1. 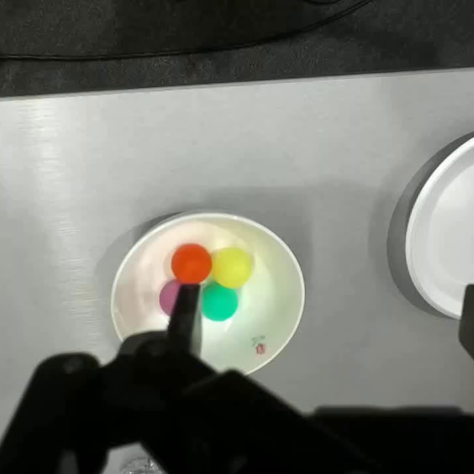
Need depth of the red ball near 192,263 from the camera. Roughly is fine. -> The red ball near 192,263 appears at a camera distance of 455 mm.
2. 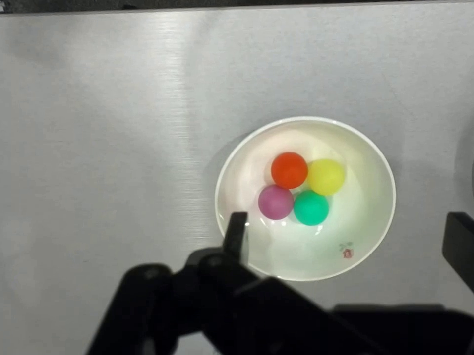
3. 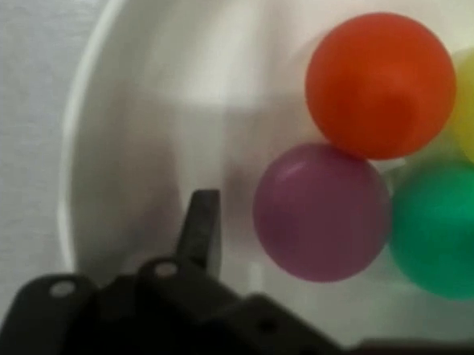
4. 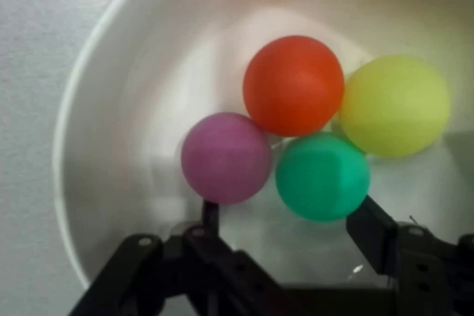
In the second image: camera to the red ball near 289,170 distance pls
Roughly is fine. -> Measured from the camera, the red ball near 289,170 is 374 mm away.
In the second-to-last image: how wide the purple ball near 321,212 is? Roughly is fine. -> The purple ball near 321,212 is approximately 40 mm in width.
